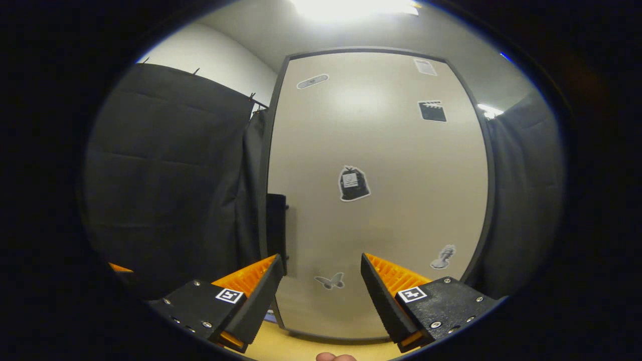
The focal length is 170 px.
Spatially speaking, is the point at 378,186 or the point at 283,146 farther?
the point at 283,146

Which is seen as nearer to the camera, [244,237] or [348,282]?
[348,282]

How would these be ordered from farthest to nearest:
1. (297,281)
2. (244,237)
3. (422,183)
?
(244,237), (297,281), (422,183)

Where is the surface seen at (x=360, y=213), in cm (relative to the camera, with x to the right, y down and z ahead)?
(5.1, 4.4, 20.5)

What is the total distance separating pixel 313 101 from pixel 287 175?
147mm

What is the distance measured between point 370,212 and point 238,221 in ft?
2.389

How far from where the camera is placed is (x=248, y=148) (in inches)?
34.68

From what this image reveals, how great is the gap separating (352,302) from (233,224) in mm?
783

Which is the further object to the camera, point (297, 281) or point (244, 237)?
point (244, 237)

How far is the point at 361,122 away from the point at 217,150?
3.050 feet

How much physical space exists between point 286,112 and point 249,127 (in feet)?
3.303

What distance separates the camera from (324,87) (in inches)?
9.10

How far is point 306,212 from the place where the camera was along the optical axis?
227 millimetres

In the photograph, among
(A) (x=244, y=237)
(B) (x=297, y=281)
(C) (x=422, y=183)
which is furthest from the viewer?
(A) (x=244, y=237)

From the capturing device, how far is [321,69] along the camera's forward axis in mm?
237

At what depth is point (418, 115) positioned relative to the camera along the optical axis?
0.184 meters

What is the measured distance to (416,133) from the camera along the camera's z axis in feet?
0.609

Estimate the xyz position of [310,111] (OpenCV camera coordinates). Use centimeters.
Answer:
(-1.8, -13.4, 23.4)

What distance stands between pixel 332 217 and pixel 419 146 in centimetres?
16.3

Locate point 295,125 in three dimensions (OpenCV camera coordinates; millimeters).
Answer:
(-42, -106, 240)

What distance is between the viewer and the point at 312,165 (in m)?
0.228

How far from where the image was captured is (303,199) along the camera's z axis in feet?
0.751

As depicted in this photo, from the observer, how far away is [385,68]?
0.200 m
